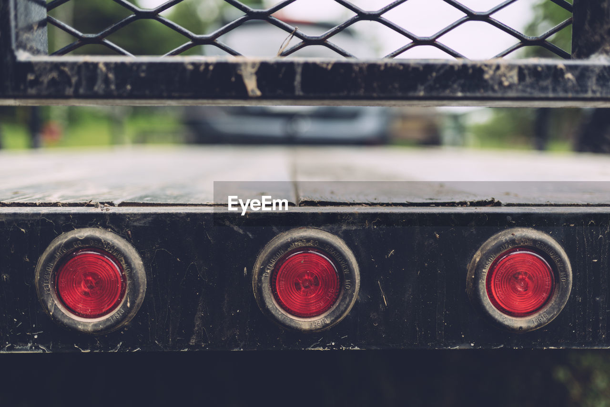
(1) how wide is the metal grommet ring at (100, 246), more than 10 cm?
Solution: No
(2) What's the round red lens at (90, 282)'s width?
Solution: Approximately 5.0 cm
